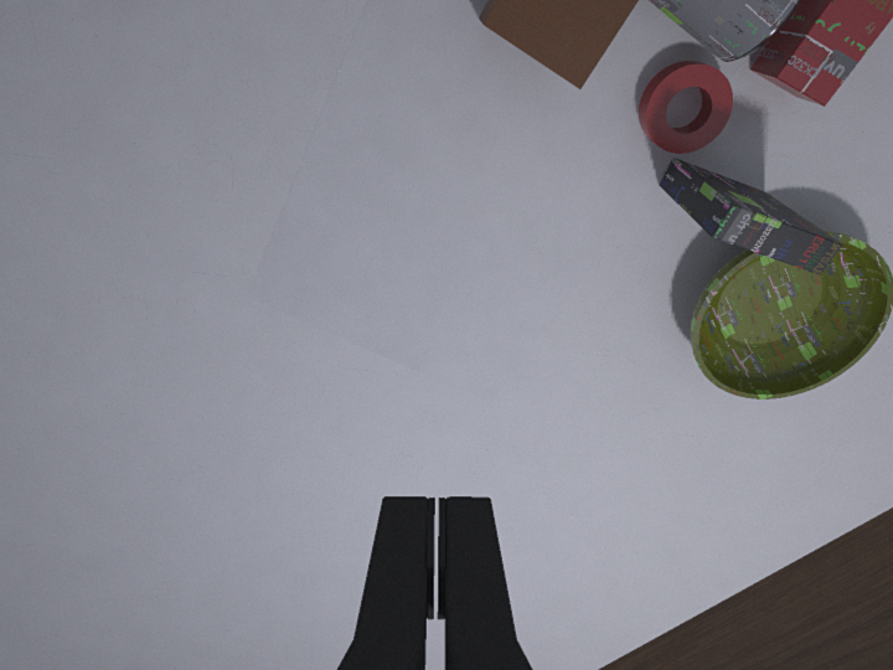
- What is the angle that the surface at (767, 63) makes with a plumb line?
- around 0 deg
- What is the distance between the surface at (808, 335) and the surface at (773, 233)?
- around 20.6 centimeters
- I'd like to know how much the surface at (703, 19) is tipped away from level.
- around 52 deg
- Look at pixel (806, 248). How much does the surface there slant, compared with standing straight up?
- around 90 deg
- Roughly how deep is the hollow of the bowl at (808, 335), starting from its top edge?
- around 3.8 centimeters
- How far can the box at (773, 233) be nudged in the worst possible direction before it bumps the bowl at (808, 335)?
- around 0.5 centimeters
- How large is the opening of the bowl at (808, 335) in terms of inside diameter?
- around 14.8 centimeters
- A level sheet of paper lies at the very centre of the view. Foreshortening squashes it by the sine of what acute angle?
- around 58 deg
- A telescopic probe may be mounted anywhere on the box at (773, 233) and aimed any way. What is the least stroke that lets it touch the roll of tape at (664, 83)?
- around 0.7 centimeters
